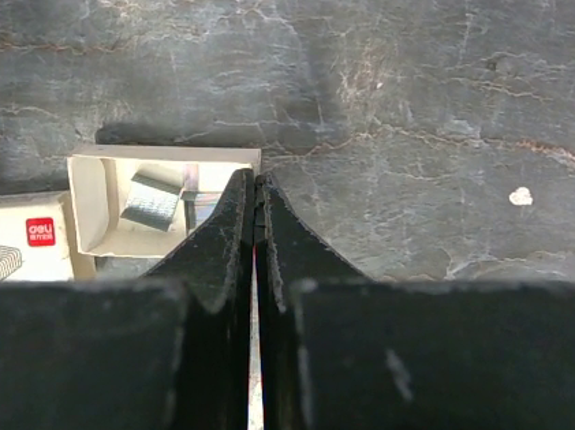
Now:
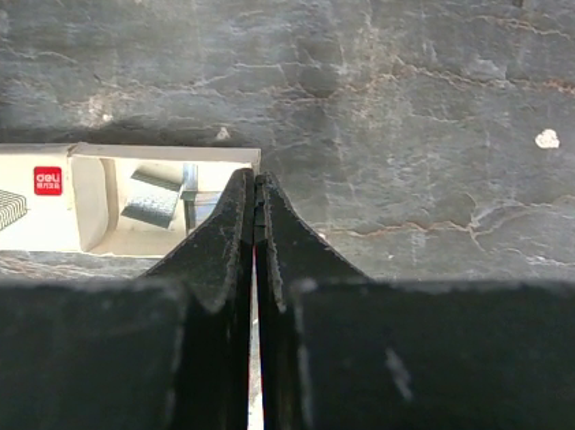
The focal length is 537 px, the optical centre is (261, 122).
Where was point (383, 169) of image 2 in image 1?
[360, 224]
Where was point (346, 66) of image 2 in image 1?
[323, 124]
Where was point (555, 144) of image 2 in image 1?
[528, 201]
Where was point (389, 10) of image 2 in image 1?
[366, 71]
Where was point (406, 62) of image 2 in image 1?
[382, 121]
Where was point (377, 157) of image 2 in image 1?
[354, 212]
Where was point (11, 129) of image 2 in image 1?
out of view
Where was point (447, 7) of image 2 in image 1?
[422, 69]
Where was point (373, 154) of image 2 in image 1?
[350, 210]
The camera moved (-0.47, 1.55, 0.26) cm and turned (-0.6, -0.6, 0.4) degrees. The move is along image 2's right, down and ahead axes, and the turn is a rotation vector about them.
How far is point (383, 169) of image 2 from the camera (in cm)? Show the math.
Match in image 1: (360, 224)
Lens distortion: small
With the camera's turn undone = (360, 224) rotated by (0.6, 0.6, -0.4) degrees = (366, 218)
Disparity in y = 218 − 169 = 49 px
Pixels from centre = 218 − 122 = 96 px
Depth = (focal length × move down − pixels from centre × move ahead) / disparity = (537 × 1.55 − 96 × 0.26) / 49 = (832.35 − 24.96) / 49 = 807.39 / 49 = 16.5 cm
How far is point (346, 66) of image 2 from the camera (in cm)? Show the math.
Match in image 1: (323, 124)
Lens distortion: small
With the camera's turn undone = (323, 124) rotated by (0.6, 0.6, -0.4) degrees = (329, 118)
Disparity in y = 118 − 66 = 52 px
Pixels from centre = 118 − 122 = -4 px
Depth = (focal length × move down − pixels from centre × move ahead) / disparity = (537 × 1.55 − (-4) × 0.26) / 52 = (832.35 − (-1.04)) / 52 = 833.39 / 52 = 16.0 cm
